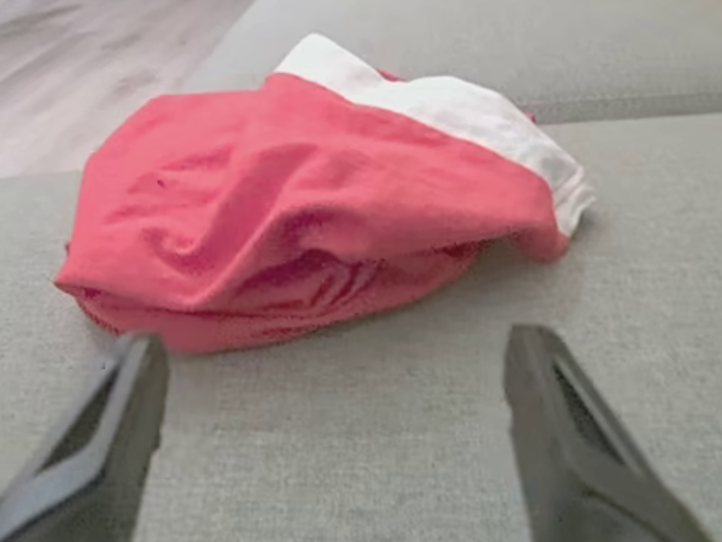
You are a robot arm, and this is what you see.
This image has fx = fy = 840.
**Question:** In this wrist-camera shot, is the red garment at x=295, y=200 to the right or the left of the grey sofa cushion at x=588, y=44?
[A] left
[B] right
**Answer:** [A] left

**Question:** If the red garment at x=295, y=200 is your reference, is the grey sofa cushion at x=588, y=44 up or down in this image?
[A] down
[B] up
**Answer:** [B] up

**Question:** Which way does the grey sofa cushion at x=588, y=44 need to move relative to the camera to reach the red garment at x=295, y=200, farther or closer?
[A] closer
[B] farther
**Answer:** [A] closer

